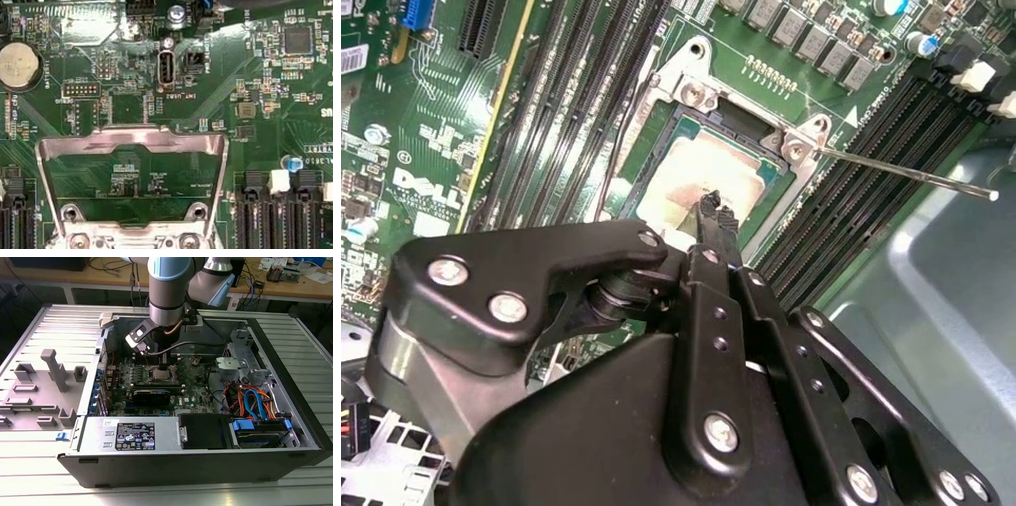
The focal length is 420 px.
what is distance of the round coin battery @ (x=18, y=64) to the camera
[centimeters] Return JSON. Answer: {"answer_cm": 18.0}
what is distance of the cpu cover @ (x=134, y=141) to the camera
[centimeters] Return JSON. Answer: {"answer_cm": 18.5}
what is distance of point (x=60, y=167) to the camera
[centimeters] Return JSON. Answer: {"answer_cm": 18.3}
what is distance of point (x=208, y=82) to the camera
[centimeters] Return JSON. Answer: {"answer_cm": 19.1}
